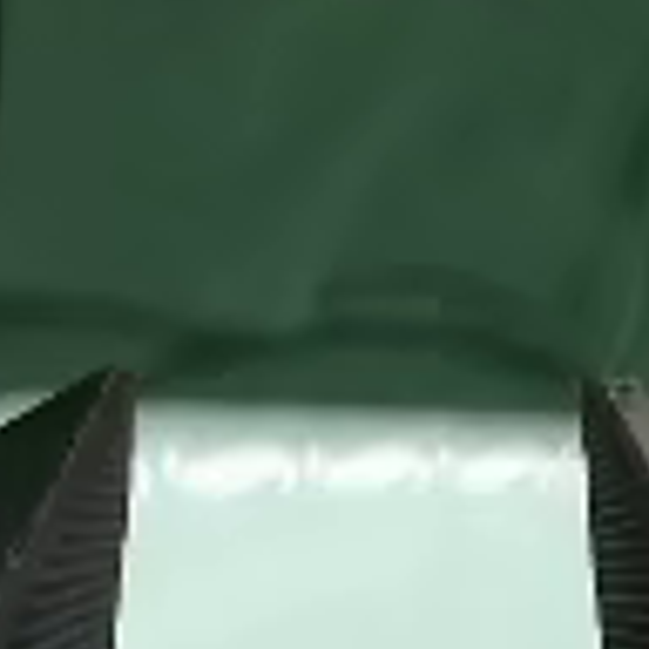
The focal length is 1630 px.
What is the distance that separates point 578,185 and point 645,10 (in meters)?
0.05

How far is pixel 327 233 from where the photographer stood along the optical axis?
1.170 feet

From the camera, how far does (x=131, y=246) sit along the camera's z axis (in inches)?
13.23

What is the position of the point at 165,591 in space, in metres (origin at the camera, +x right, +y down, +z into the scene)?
(-0.033, 0.055, 0.346)

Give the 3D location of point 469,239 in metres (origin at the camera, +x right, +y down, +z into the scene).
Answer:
(0.033, -0.019, 0.373)

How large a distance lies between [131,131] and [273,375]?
0.06 metres

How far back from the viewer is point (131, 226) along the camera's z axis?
1.101ft

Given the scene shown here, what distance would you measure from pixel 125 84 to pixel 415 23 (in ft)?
0.23

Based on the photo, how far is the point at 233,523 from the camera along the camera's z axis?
13.86 inches

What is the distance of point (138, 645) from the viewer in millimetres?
344

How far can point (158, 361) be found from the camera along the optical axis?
13.44 inches

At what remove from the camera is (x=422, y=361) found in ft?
1.22

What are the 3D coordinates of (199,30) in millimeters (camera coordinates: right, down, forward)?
(-26, -62, 338)

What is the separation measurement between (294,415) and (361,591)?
0.142 ft

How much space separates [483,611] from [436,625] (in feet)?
0.04

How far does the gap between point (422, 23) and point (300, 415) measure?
0.09 m

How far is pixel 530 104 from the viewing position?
378mm

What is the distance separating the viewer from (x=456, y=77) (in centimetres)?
36.8
